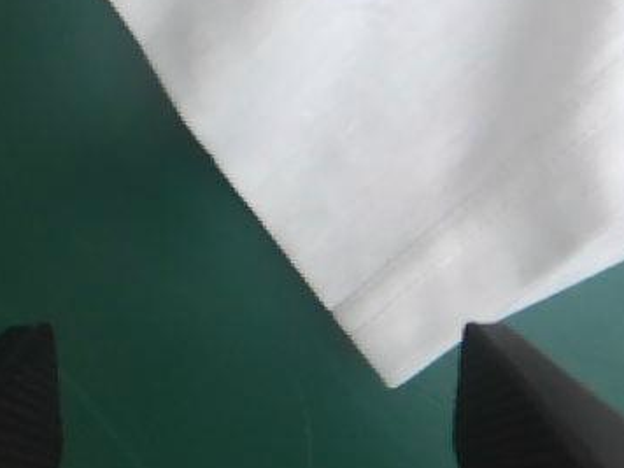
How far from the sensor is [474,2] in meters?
0.17

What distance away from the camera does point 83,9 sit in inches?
6.88

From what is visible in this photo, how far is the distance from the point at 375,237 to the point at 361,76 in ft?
0.11

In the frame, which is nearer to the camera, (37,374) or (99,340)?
(37,374)

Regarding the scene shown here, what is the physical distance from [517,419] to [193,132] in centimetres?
10.1

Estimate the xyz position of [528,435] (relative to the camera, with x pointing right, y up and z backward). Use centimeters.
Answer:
(2.3, -2.2, -10.0)

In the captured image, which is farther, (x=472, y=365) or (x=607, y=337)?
(x=607, y=337)

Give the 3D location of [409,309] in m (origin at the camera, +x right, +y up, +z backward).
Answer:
(0.020, -0.016, -0.188)

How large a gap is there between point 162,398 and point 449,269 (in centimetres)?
7.3

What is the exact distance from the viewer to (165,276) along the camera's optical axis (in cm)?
19.3

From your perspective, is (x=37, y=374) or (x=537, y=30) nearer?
(x=37, y=374)

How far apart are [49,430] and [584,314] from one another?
0.12 meters

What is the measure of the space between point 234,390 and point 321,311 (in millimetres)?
28

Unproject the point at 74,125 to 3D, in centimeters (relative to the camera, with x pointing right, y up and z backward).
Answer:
(-5.1, 2.3, -18.2)

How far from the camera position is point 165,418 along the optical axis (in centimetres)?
20.4

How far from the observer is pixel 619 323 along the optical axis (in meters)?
0.20

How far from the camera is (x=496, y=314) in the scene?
0.19m

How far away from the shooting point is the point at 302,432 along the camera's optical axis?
0.673ft

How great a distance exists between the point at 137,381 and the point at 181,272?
0.094 feet

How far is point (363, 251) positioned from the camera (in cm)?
18.3

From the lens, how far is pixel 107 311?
0.20m
